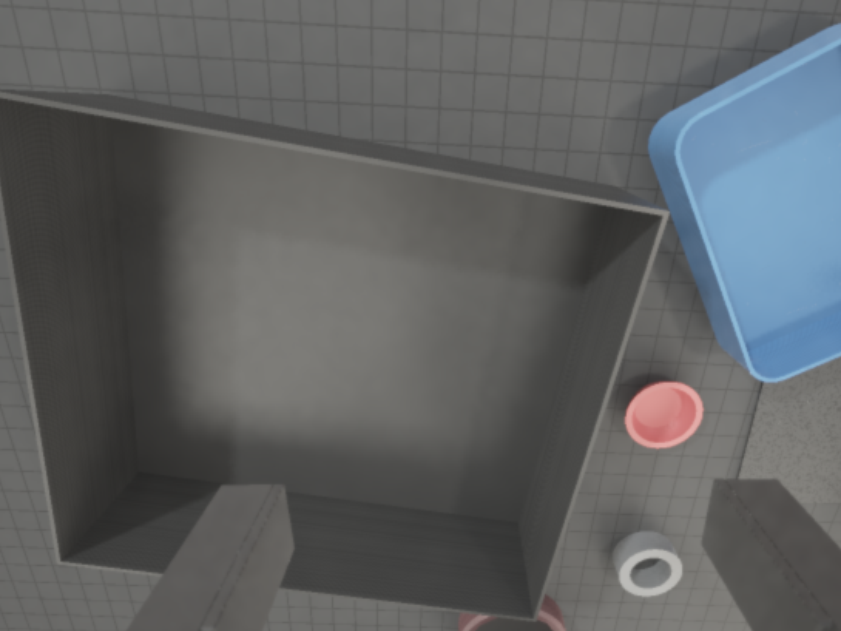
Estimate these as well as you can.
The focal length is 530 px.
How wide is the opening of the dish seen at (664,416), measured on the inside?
4.3 centimetres

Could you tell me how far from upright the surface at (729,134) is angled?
90 degrees

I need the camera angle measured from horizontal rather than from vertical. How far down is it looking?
69 degrees

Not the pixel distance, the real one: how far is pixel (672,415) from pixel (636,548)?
11.2 centimetres

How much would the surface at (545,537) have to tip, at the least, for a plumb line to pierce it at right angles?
90 degrees

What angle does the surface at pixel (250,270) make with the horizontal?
0 degrees

